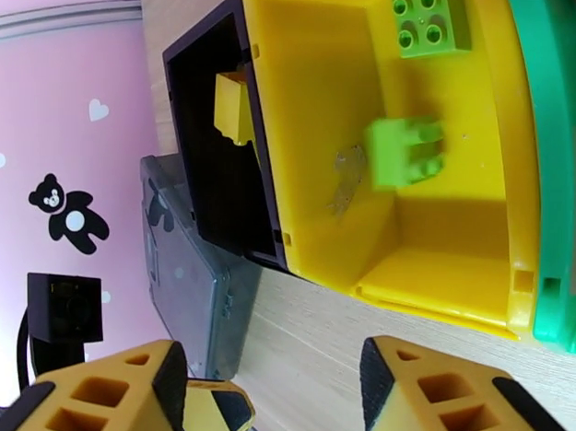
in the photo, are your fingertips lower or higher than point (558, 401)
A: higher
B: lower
A
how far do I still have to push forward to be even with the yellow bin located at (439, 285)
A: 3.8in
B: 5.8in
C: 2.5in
C
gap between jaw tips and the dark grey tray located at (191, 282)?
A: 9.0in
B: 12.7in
B
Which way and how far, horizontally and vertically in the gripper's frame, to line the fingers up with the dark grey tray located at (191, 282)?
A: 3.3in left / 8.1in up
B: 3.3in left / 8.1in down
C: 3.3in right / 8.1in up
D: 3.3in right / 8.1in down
B
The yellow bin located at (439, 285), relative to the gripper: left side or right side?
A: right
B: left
A
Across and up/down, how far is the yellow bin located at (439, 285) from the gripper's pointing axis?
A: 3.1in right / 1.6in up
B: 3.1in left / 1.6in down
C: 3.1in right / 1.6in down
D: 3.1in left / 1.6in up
C
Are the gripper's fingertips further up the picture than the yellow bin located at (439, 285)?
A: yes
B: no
B
